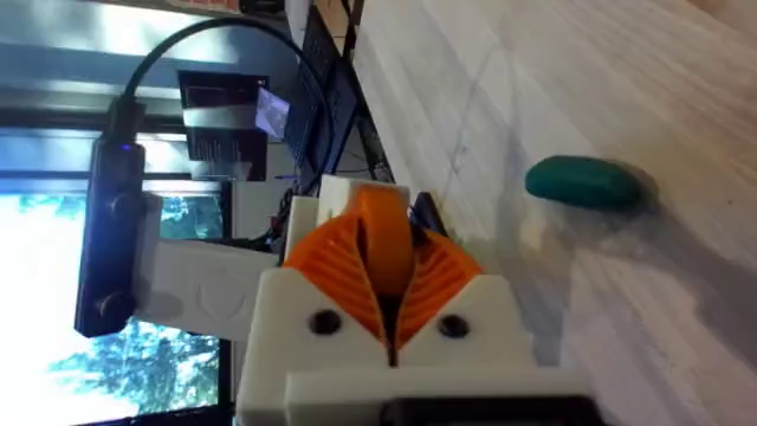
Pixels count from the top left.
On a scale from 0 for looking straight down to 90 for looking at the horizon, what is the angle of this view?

72°

